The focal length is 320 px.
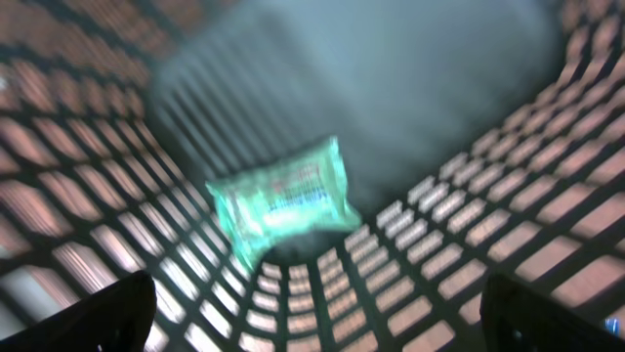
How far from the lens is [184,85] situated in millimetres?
301

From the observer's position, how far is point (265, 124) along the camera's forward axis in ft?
1.034

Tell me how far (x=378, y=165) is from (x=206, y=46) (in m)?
0.201

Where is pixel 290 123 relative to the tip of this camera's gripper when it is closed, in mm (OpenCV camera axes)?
(-22, -87, 220)

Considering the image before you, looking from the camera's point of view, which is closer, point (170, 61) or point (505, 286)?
point (505, 286)

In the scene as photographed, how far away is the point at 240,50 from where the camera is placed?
0.302 metres

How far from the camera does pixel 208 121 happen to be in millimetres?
310

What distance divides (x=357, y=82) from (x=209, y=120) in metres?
0.151

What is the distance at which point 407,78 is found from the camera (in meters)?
0.317

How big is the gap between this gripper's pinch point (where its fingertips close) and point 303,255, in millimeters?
217

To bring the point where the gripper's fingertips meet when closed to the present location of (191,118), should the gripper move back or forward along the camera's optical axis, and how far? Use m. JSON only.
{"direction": "forward", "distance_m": 0.212}

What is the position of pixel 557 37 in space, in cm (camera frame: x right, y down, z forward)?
(23.0, -13.2, 29.7)

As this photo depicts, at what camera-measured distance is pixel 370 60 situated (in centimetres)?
31.2

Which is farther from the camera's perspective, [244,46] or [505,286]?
[244,46]

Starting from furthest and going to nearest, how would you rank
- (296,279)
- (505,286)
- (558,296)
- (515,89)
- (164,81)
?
(515,89)
(164,81)
(296,279)
(558,296)
(505,286)

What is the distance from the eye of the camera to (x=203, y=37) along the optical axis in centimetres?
29.3

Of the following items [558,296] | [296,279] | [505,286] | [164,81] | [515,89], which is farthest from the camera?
[515,89]

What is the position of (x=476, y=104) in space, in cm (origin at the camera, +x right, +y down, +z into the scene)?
(16.5, -7.4, 32.1)

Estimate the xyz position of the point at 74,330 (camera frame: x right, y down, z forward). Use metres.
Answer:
(-0.048, 0.031, 0.063)

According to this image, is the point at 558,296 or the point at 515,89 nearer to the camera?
the point at 558,296

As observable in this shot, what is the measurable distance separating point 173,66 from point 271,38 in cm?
9.6

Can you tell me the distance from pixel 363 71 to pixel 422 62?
0.196ft

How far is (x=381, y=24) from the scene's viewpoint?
0.307 meters

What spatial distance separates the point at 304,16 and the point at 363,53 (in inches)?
2.64

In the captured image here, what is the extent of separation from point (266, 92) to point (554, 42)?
28.0cm

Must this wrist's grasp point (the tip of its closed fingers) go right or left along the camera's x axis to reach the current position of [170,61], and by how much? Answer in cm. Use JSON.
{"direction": "left", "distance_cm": 13.1}

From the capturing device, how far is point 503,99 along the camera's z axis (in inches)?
12.49
